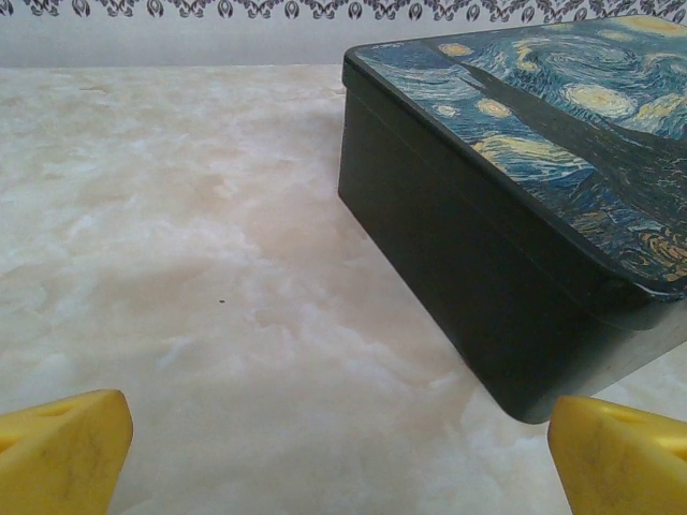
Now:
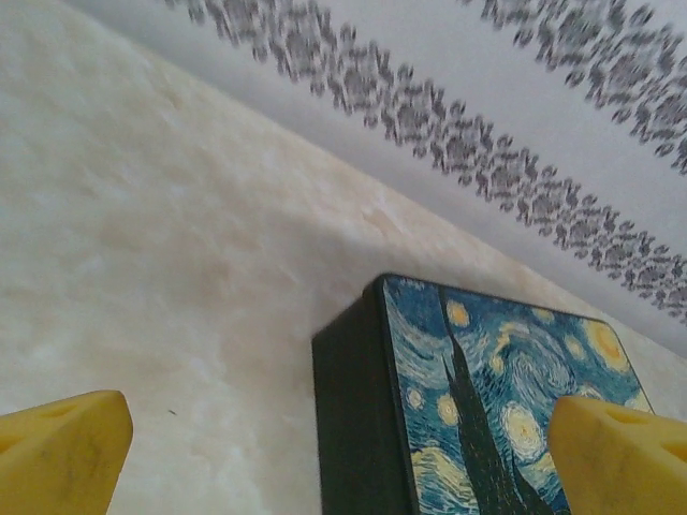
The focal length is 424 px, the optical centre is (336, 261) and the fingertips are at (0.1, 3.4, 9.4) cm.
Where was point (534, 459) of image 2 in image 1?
[630, 113]
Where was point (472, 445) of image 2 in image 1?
[544, 123]
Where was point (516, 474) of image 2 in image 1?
[617, 129]
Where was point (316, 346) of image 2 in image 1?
[342, 192]
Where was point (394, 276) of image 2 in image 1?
[363, 46]
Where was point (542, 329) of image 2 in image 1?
[565, 34]
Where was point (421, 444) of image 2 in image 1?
[478, 137]
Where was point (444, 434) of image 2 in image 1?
[502, 124]
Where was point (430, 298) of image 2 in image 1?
[416, 48]
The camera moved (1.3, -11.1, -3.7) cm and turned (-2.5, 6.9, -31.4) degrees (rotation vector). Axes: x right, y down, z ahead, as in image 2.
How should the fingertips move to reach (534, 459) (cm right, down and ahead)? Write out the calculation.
In image 1: (630, 113)
Lens distortion: small
With the camera's turn undone = (630, 113) rotated by (2.5, -6.9, 31.4) degrees = (599, 256)
Shift in y = 256 - 459 = -203 px
Pixels from centre = 256 - 261 = -5 px
Depth = (focal length · move down - pixels from centre · move ahead) / shift = (424 · (-11.1) - (-5) · (-3.7)) / (-203) = (-4706.4 - 18.5) / (-203) = -4724.9 / (-203) = 23.3 cm
Right of the camera ≈ 11.0 cm
Down from the camera ≈ 11.1 cm
From the fingertips = (right, down, depth) - fingertips = (11.0, 11.1, 23.3) - (0.1, 3.4, 9.4) = (10.9, 7.7, 13.9) cm
Would the fingertips close on that exact spot? no
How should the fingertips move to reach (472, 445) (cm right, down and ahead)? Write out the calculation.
In image 1: (544, 123)
Lens distortion: small
With the camera's turn undone = (544, 123) rotated by (2.5, -6.9, 31.4) degrees = (531, 222)
Shift in y = 222 - 445 = -223 px
Pixels from centre = 222 - 261 = -39 px
Depth = (focal length · move down - pixels from centre · move ahead) / shift = (424 · (-11.1) - (-39) · (-3.7)) / (-223) = (-4706.4 - 144.3) / (-223) = -4850.7 / (-223) = 21.8 cm
Right of the camera ≈ 7.1 cm
Down from the camera ≈ 9.6 cm
From the fingertips = (right, down, depth) - fingertips = (7.1, 9.6, 21.8) - (0.1, 3.4, 9.4) = (7.0, 6.2, 12.4) cm
Would the fingertips close on that exact spot? no
